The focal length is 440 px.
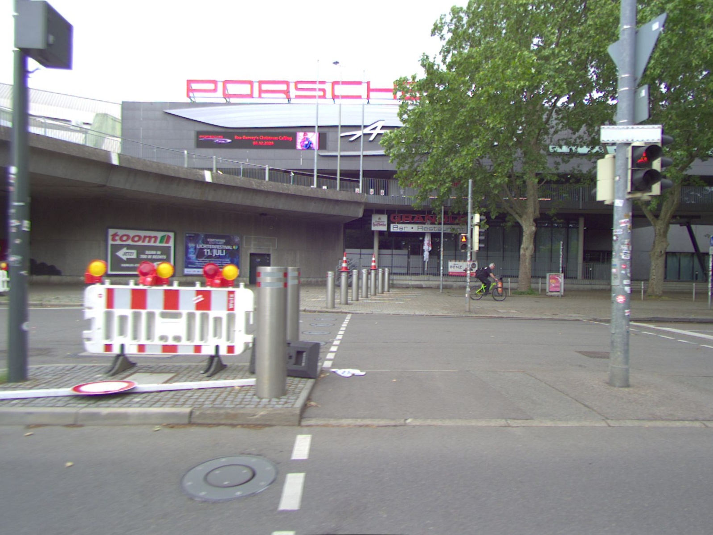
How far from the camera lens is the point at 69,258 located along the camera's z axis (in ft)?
84.5

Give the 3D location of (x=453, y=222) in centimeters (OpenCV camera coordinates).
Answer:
(705, -314, 3179)

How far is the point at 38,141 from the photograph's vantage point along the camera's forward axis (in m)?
18.6

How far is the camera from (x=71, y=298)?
16.1m

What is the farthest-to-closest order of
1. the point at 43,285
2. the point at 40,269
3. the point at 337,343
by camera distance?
the point at 40,269 > the point at 43,285 > the point at 337,343

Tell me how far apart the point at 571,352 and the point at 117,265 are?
25.9 m

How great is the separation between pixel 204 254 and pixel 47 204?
9067 mm

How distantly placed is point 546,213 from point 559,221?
2.18 m

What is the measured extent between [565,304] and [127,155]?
70.0 ft

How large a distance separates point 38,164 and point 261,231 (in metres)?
13.9

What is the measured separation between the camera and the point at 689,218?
35.9m

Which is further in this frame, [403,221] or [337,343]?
[403,221]

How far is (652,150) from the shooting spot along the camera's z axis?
198 inches

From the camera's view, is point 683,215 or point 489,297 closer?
point 489,297

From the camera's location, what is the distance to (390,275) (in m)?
30.7

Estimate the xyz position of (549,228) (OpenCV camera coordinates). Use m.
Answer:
(15.32, -2.92, 34.66)

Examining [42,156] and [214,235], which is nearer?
[42,156]

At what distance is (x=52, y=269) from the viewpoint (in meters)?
25.8

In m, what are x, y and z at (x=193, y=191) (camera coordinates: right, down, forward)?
(-9.19, -4.11, 24.87)

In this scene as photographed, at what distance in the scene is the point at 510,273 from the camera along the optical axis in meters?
34.6

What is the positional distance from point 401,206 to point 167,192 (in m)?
16.1

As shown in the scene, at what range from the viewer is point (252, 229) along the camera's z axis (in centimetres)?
3083

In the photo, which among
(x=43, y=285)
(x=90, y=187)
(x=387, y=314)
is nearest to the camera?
(x=387, y=314)
